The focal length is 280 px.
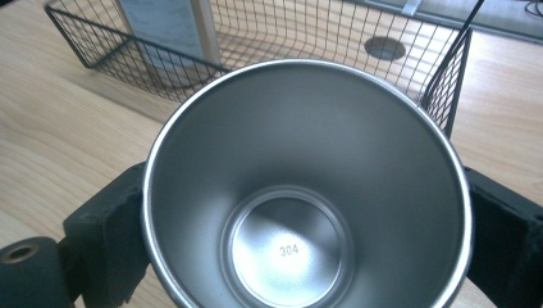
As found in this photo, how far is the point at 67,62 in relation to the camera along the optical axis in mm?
347

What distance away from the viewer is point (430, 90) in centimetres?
29.3

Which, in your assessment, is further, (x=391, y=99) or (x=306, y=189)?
(x=306, y=189)

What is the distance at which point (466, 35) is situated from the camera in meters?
0.235

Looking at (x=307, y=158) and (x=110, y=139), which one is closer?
(x=307, y=158)

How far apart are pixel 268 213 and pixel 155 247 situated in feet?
0.201

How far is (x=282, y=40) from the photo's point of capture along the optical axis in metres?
0.359

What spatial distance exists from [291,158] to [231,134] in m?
0.027

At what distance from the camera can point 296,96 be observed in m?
0.093

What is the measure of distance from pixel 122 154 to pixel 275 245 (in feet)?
0.706

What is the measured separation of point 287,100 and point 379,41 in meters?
0.318

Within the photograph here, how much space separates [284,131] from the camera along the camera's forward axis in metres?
0.101

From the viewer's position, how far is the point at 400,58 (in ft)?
1.093

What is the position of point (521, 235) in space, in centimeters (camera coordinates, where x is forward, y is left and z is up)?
(6.2, -5.6, -1.8)

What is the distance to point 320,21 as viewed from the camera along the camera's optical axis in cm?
38.3

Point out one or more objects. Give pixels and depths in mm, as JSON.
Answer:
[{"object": "steel cup", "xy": [307, 186], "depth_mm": 118}]

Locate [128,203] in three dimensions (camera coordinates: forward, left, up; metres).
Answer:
(0.066, 0.034, -0.012)

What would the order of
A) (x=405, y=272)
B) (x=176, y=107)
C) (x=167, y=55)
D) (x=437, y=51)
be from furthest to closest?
(x=437, y=51) > (x=176, y=107) > (x=167, y=55) > (x=405, y=272)
